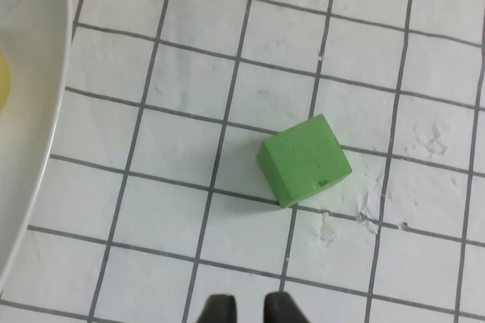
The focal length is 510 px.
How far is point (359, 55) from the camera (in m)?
0.308
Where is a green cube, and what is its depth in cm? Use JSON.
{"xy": [302, 158], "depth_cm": 25.5}
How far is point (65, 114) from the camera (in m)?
0.290
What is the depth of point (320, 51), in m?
0.307
